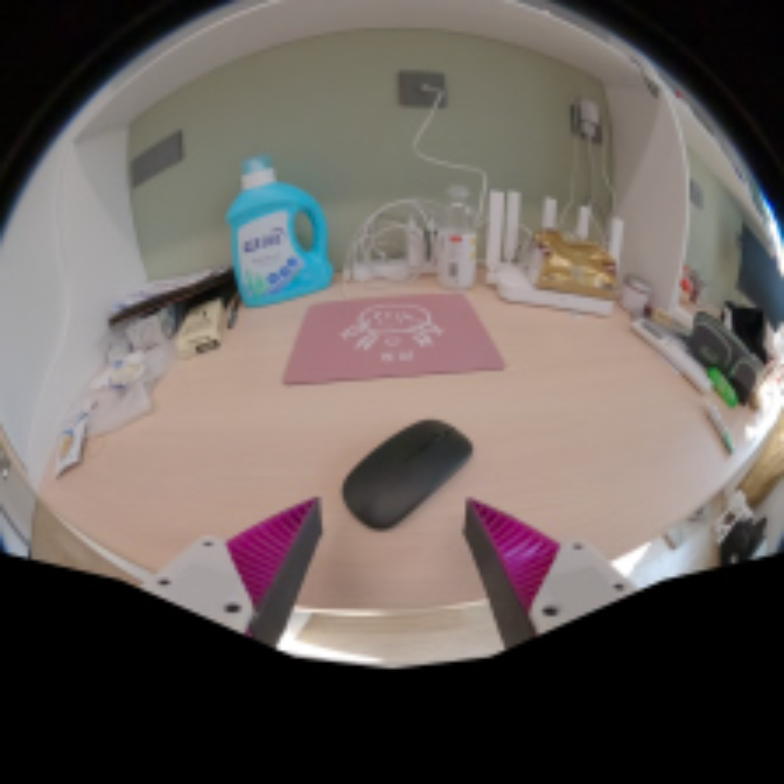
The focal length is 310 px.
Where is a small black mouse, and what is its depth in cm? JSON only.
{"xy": [397, 477], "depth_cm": 21.4}
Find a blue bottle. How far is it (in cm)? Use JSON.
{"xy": [271, 264], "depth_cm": 46.3}
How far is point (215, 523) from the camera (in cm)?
20.5
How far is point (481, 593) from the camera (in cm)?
16.3
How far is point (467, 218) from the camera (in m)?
0.425
